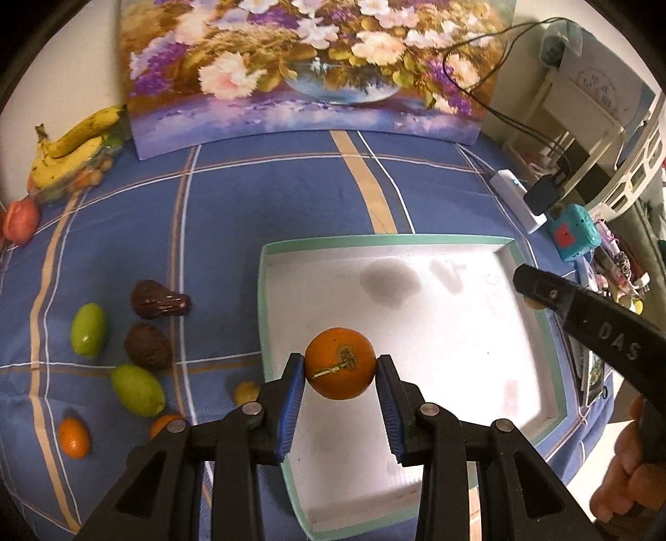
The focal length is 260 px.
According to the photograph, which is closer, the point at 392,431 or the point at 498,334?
the point at 392,431

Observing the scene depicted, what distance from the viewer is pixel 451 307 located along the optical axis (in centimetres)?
23.3

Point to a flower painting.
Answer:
[308, 70]

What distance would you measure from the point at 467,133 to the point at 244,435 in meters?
0.531

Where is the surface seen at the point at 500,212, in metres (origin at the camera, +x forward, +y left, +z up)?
(0.320, -0.252, 0.124)

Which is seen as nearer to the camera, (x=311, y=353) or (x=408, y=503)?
(x=311, y=353)

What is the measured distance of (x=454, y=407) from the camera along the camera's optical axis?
0.193 metres

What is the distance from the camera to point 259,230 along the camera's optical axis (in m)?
0.230

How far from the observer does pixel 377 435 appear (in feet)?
0.576

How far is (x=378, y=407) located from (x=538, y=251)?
0.343 meters

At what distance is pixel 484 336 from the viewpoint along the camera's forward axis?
227 millimetres

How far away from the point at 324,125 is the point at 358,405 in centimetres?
35.8

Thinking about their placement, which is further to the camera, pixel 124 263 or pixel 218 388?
pixel 124 263

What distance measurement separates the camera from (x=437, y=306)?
23.1 centimetres

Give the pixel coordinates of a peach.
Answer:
(21,220)

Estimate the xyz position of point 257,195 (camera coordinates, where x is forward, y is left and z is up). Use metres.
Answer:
(0.247, 0.083, 0.102)

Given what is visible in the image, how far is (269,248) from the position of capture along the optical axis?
0.646 feet

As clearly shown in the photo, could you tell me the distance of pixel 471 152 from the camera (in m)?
0.383

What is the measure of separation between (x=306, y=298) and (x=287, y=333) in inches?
1.33
